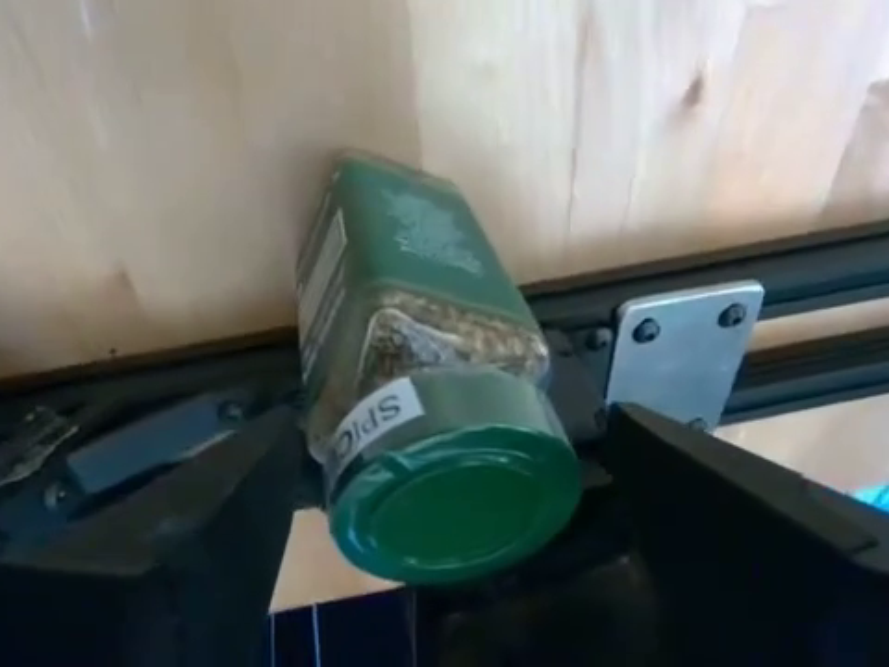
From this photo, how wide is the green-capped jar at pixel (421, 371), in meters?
0.049
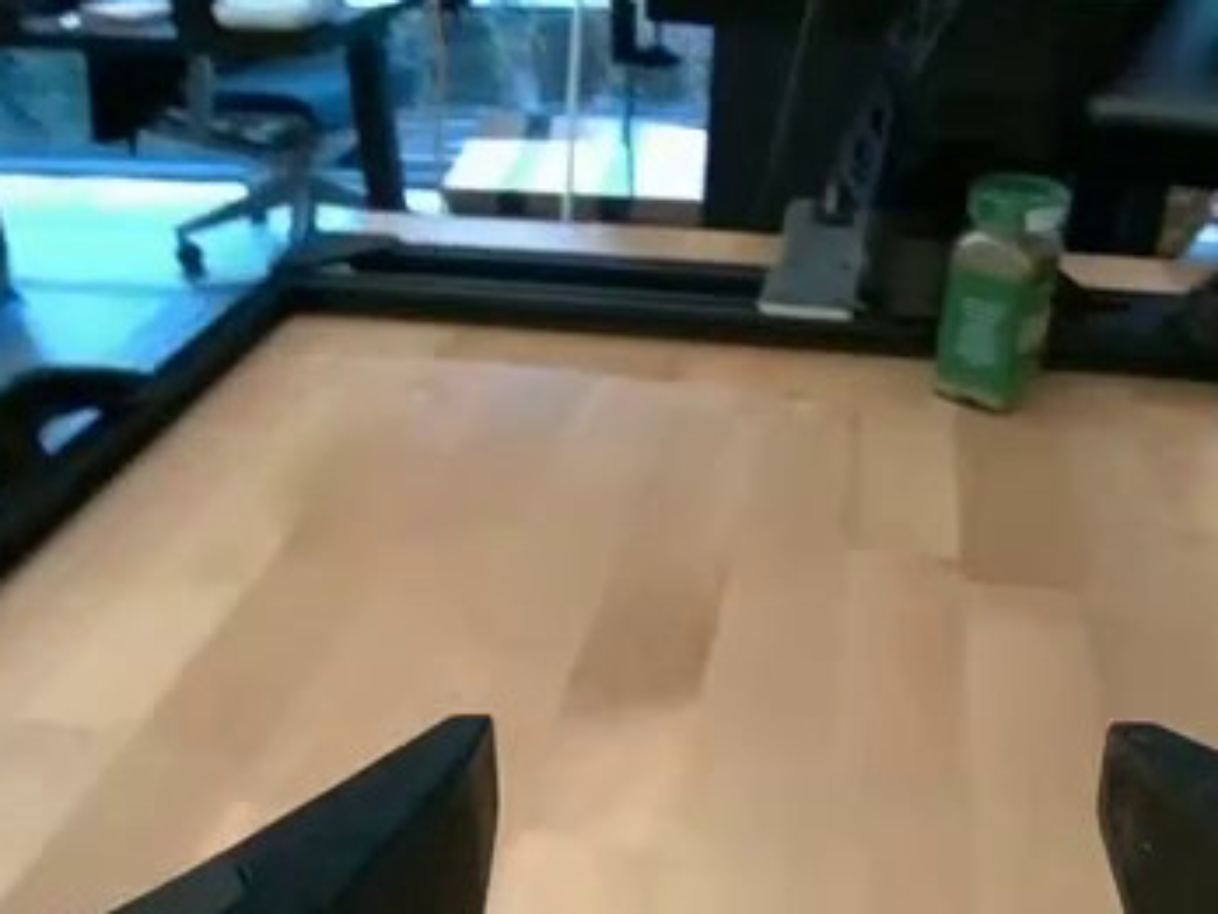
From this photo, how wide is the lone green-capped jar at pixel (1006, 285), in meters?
0.052
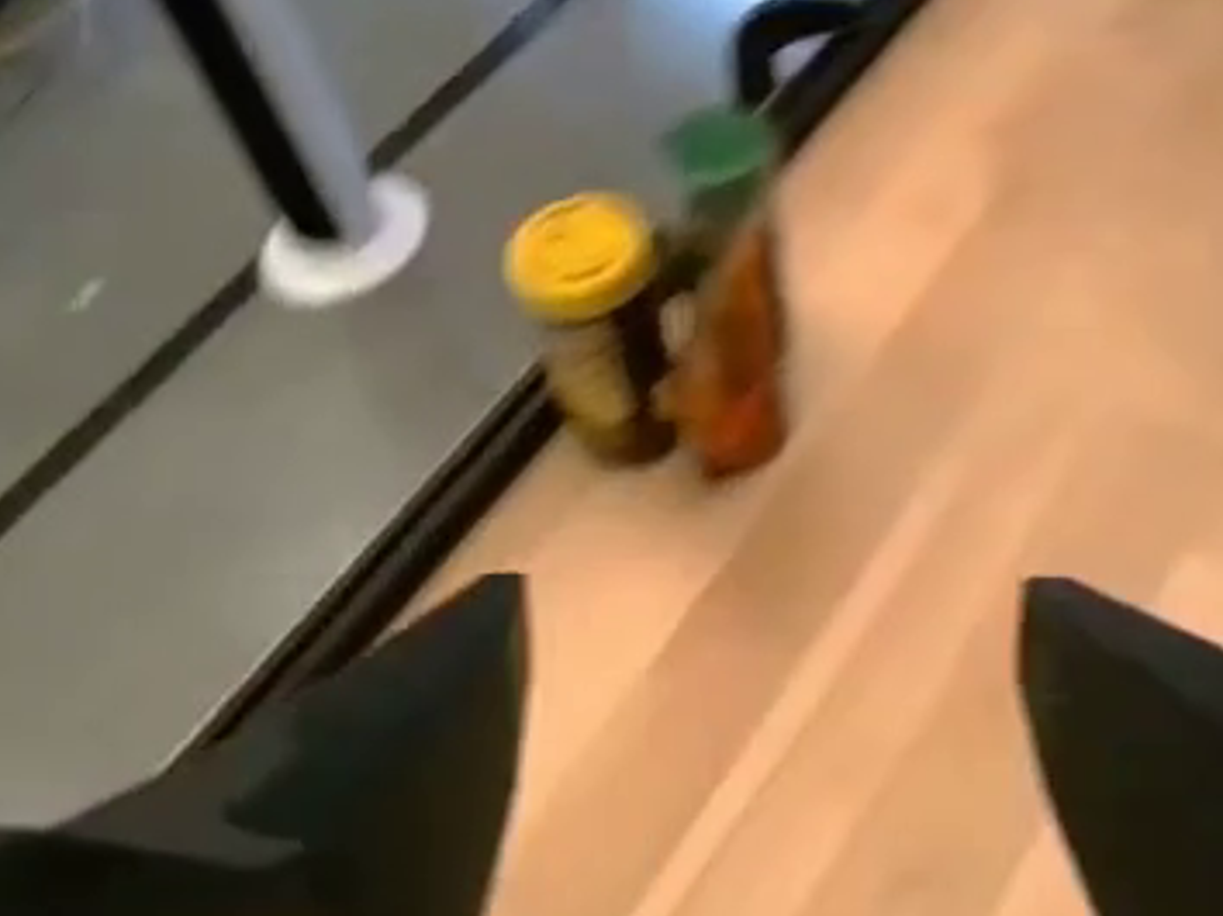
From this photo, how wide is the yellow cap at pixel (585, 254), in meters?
0.055
